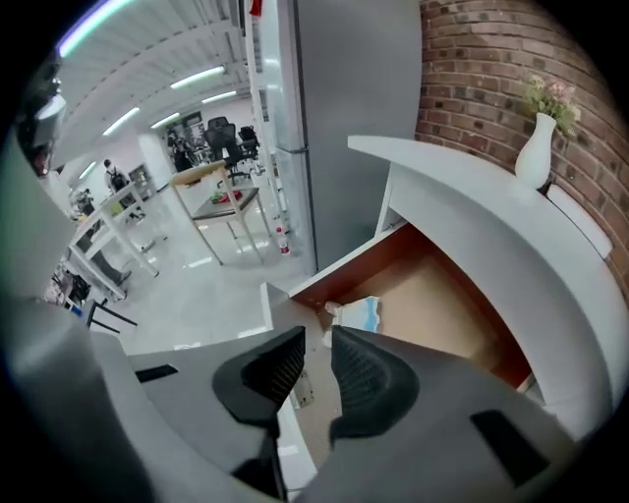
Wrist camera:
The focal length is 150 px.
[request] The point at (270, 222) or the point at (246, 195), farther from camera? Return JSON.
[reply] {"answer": "point at (270, 222)"}
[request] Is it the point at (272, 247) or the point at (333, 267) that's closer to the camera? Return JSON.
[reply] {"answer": "point at (333, 267)"}
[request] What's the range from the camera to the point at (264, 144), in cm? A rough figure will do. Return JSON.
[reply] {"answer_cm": 84}
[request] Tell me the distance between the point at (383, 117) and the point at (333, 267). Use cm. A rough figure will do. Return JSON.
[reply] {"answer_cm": 64}
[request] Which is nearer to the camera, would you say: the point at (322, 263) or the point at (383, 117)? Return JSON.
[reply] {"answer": "point at (383, 117)"}
